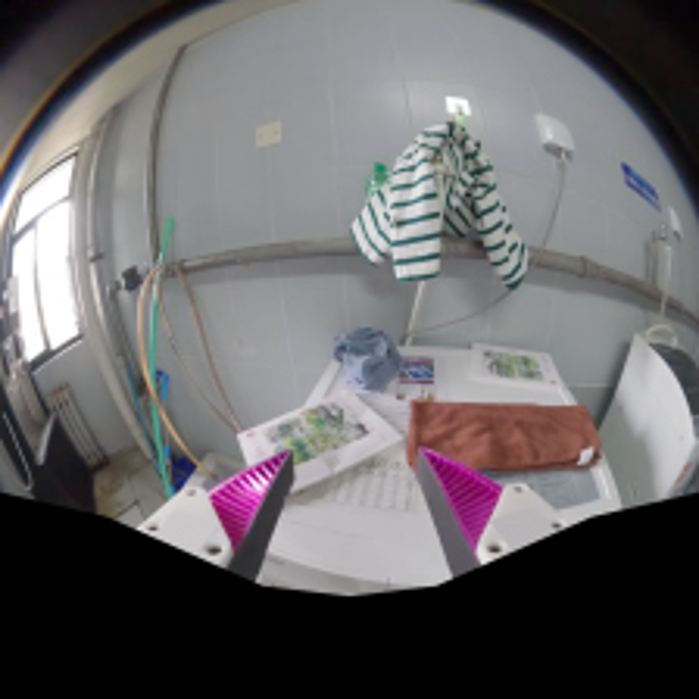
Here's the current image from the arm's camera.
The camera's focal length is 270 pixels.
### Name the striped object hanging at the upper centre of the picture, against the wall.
A green-and-white striped cloth garment

### Seen from the camera, which is farther off, the spot at 260,454 or the spot at 319,195? Answer in JSON.
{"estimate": "spot at 319,195"}

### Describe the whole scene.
A white surface stands against a grey tiled wall, holding a folded brown cloth, a crumpled blue-grey cloth and flat white items with green printed pictures. A striped garment hangs on the wall above, near a horizontal pipe, and a bright window is on the left. Two gripper fingers with magenta inner faces reach in from the bottom.

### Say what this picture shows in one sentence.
A wide-angle view from a gripper shows a white surface with cloths and printed items on it, in a grey-tiled room with a striped garment hanging on the wall.

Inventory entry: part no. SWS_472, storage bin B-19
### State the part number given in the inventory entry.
SWS_472

### Camera-to-spot at 441,441 range in mm? Answer in JSON.
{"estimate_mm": 394}

### How far does the white table at 376,516 lie from the point of view of this shot in mm? Answer in JSON.
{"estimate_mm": 302}

